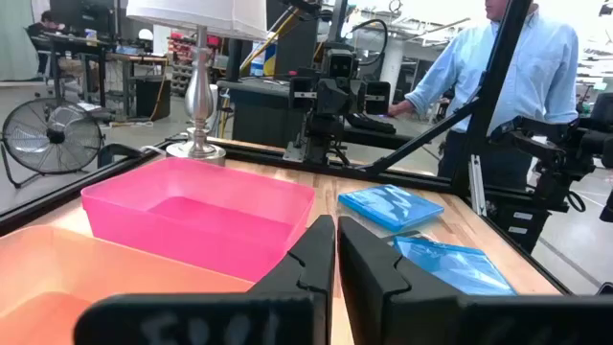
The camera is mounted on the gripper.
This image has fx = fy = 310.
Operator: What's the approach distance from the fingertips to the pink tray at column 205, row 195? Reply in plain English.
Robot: Looks like 33.0 centimeters.
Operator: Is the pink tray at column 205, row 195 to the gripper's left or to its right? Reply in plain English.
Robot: Confirmed: left.
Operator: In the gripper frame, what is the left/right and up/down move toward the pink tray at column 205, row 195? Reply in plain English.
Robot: It's 16.7 centimeters left and 13.0 centimeters down.
